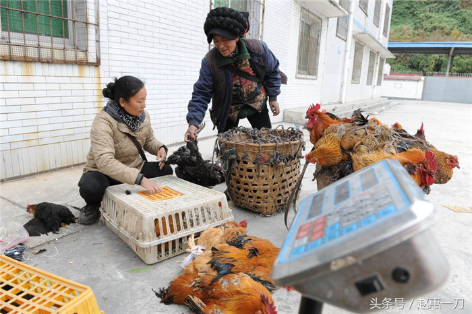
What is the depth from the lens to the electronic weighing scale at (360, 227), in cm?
57.0
